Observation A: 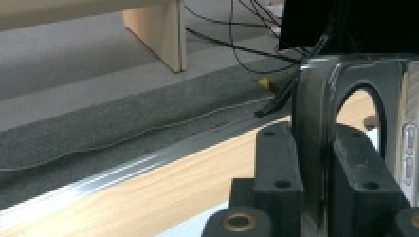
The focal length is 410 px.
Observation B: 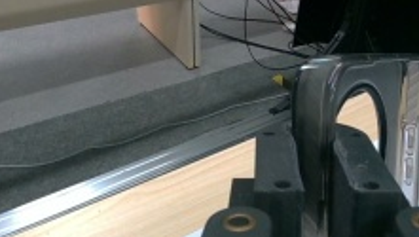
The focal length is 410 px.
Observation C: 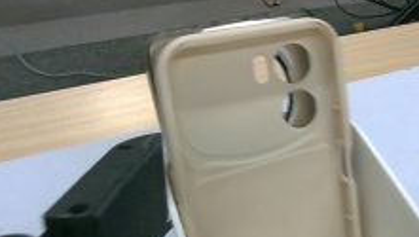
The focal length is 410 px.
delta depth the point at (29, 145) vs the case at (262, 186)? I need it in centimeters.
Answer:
The point at (29, 145) is 17 cm farther back.
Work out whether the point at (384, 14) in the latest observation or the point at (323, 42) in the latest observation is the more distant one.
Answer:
The more distant is the point at (384, 14) in the latest observation.
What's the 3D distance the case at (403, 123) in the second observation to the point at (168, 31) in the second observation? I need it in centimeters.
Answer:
~190 cm
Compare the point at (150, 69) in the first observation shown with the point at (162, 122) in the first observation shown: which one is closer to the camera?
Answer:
The point at (162, 122) in the first observation shown sits closer.
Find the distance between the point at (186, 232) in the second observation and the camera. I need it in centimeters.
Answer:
I'd say 40 cm.
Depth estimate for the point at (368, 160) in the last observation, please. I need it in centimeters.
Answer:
That's 18 cm.
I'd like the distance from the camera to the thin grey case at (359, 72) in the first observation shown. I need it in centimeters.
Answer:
It's 10 cm away.
